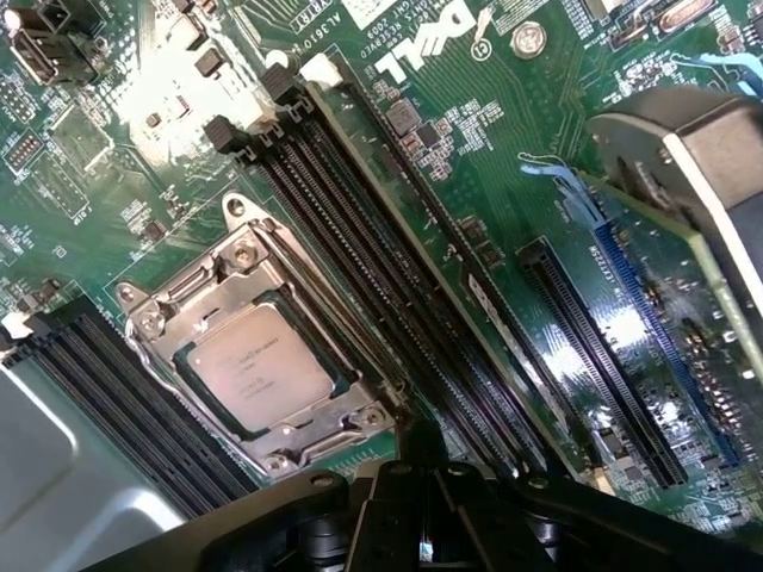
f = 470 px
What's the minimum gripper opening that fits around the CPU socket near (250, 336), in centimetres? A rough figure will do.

8 centimetres or so.

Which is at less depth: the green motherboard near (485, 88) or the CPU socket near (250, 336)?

It's the green motherboard.

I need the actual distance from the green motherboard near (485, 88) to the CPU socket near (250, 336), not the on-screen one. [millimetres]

Roughly 103 millimetres.

